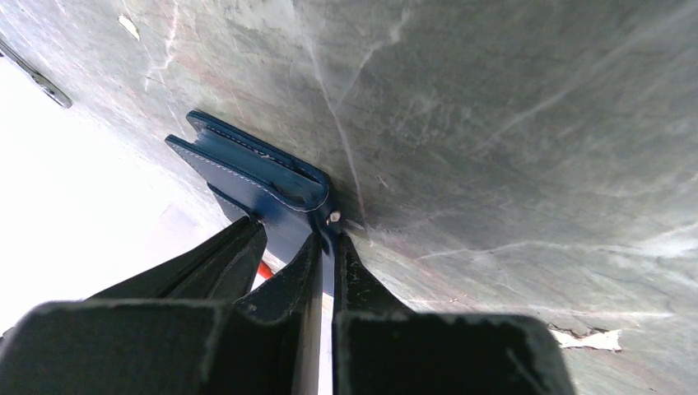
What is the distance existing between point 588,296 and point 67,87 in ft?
1.344

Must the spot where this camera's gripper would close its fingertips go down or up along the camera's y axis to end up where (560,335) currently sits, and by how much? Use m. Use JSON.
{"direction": "down", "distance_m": 0.026}

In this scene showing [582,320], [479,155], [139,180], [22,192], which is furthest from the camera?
[139,180]

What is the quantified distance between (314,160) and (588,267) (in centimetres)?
8.1

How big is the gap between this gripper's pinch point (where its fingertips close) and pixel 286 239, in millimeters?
29

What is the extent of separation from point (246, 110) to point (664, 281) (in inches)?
4.60

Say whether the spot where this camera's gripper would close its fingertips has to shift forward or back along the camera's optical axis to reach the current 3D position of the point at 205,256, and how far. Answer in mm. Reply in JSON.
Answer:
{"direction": "back", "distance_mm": 21}

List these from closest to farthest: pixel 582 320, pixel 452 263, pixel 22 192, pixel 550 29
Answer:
pixel 550 29, pixel 582 320, pixel 452 263, pixel 22 192

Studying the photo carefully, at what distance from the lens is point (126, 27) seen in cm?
12.3

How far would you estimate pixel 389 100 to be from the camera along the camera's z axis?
0.238 feet

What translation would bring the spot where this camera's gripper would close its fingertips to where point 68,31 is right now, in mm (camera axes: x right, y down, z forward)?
(-129, -98, 20)

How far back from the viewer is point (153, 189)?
0.724 metres

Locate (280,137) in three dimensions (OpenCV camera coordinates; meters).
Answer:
(-0.023, -0.021, 0.120)

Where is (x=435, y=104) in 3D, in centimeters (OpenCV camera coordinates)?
(1.6, -1.8, 6.6)

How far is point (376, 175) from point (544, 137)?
0.051 m

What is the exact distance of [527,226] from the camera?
0.079 m

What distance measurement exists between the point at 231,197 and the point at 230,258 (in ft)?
0.117

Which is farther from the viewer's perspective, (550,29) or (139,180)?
(139,180)

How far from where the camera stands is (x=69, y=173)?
58.4 centimetres

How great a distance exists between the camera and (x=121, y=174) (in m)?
0.667

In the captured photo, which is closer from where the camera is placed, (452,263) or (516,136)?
(516,136)

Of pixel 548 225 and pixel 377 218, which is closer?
pixel 548 225

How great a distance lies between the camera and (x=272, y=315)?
0.228 feet

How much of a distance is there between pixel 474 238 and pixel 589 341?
1.96 inches

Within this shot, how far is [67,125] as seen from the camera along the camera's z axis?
0.549 m

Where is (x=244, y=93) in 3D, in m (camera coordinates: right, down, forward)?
(-0.032, -0.033, 0.109)

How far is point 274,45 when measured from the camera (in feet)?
0.264
